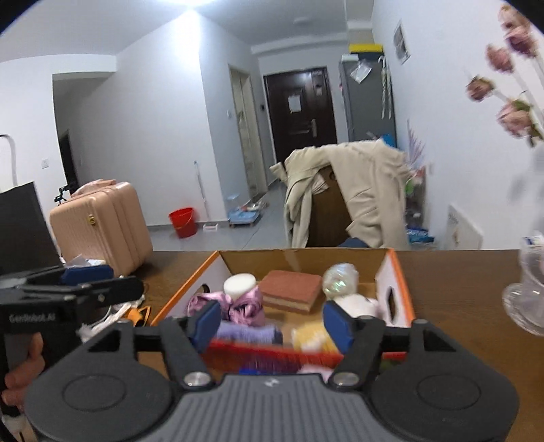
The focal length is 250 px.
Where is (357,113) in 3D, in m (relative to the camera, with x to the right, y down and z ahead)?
(0.932, -1.458, 2.404)

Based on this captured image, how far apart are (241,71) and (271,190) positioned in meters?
2.061

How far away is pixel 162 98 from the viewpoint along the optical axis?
236.8 centimetres

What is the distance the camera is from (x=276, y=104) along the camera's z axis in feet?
13.403

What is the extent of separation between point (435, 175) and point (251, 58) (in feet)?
12.294

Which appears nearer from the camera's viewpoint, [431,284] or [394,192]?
[431,284]

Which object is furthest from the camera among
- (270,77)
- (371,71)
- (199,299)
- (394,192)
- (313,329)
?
(270,77)

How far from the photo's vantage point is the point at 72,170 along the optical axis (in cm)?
321.6

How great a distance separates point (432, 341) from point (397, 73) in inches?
103.37

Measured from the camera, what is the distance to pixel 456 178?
102.2 cm

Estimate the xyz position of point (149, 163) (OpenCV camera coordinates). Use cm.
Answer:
(-157.0, -103.7, 280.8)

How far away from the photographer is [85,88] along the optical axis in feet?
8.088

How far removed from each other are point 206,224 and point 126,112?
1.886 m

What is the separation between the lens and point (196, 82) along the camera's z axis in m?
2.218

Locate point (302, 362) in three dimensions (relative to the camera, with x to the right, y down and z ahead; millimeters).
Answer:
(31, 121, 242)

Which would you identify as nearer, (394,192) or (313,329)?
(313,329)

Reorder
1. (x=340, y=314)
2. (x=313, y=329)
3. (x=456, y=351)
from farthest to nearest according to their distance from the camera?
(x=313, y=329) → (x=340, y=314) → (x=456, y=351)

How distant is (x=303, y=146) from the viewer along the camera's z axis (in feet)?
14.178

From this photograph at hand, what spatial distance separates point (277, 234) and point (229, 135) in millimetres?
1426

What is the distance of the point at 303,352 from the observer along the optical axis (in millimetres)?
240

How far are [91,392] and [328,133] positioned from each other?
4.642 meters

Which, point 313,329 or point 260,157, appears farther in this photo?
point 260,157

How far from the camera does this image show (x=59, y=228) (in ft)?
1.649
